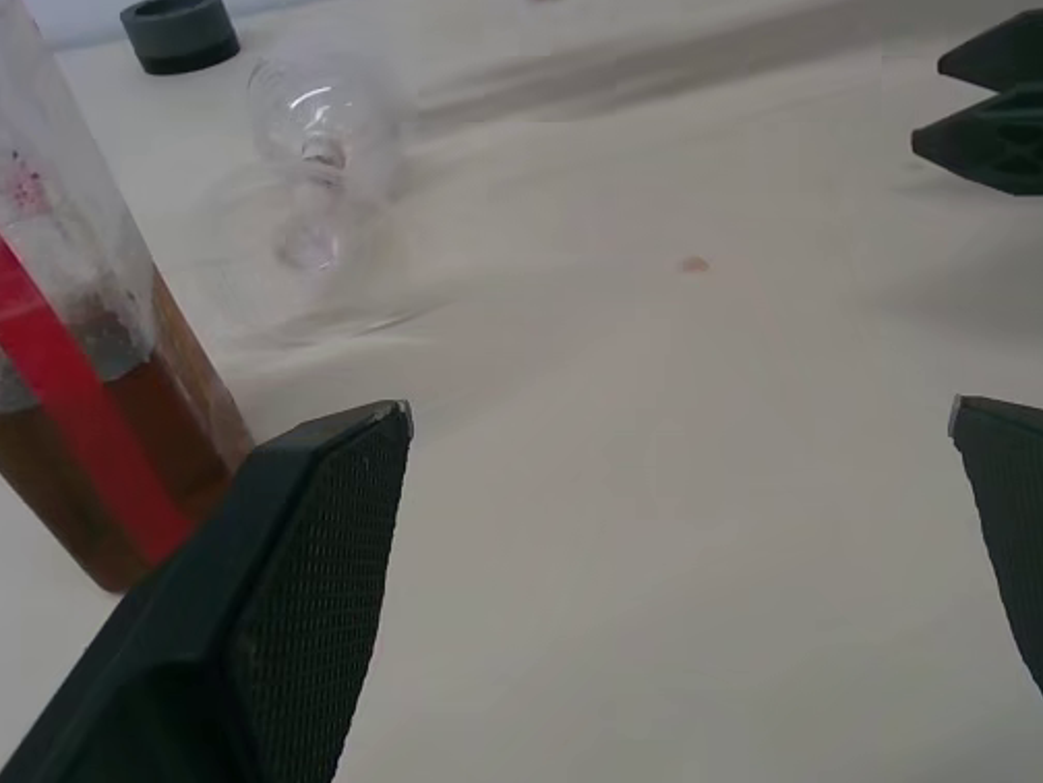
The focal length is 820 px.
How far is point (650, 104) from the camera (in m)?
0.41
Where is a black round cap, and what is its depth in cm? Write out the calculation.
Location: (183, 32)
Edges: (132, 48), (229, 16)
Size in pixels = √((229 − 132)² + (48 − 16)²) = 102 px
Actual size ≈ 6.3 cm
Depth = focal length × actual size ÷ size in pixels = 820 × 6.3 ÷ 102 = 50.6 cm
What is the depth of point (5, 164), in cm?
14.7
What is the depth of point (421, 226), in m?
0.34
